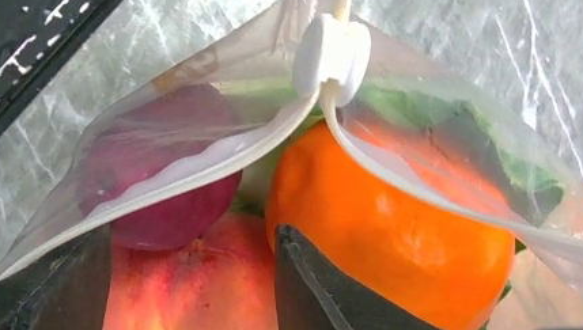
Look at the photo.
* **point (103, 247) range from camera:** 13.6 cm
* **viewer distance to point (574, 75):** 46.6 cm
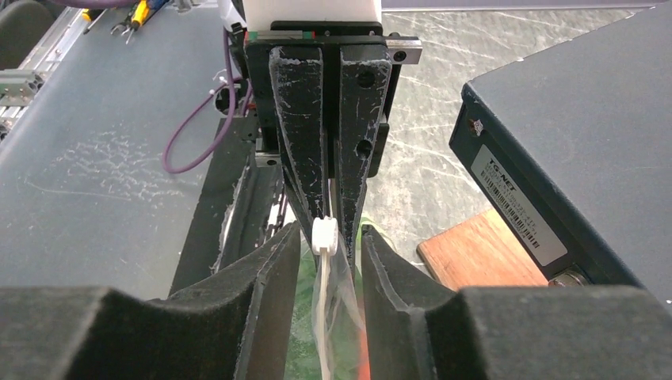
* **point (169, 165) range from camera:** 52.0 cm
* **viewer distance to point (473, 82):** 13.0 cm
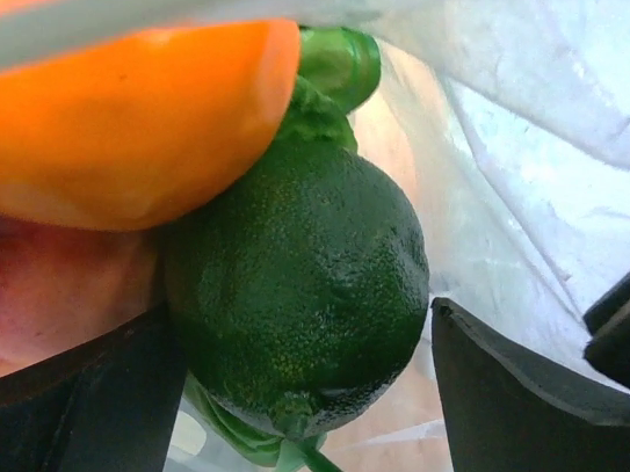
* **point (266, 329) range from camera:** 10.4 cm
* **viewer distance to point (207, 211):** 11.2 cm
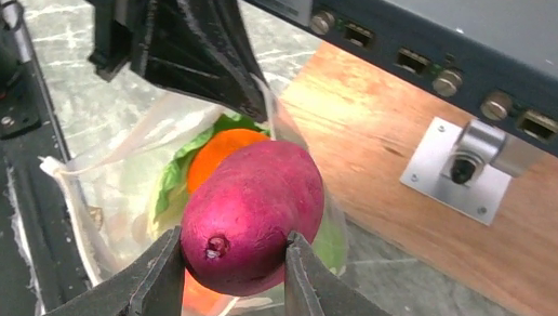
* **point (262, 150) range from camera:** 17.8 cm
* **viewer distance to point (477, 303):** 45.6 cm
